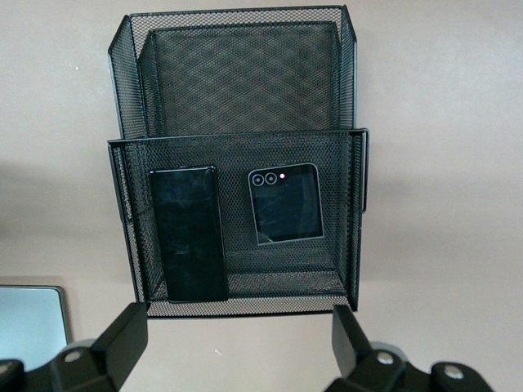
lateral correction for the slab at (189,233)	left
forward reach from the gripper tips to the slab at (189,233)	17.5 cm
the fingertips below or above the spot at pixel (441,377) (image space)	above
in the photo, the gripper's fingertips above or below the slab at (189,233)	below
